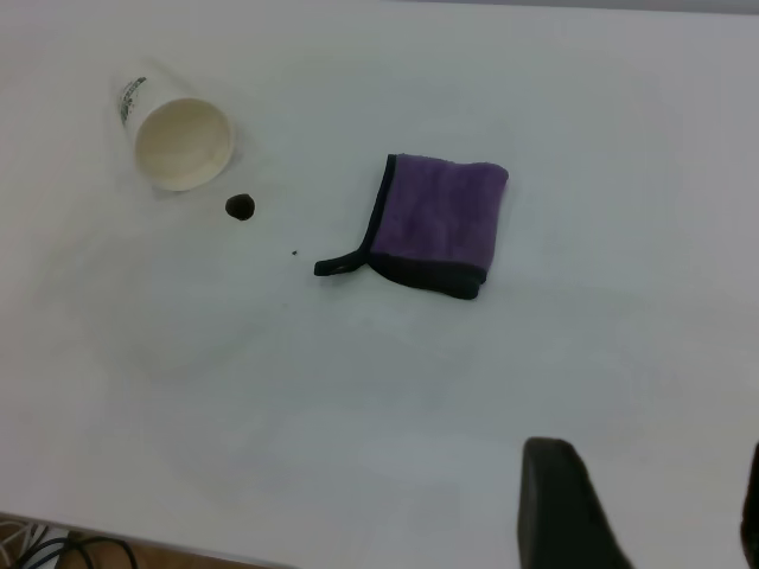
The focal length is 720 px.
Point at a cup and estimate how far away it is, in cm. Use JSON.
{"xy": [180, 135], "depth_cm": 65.7}
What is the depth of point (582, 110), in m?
0.659
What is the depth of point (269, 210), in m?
0.632
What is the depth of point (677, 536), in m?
0.452
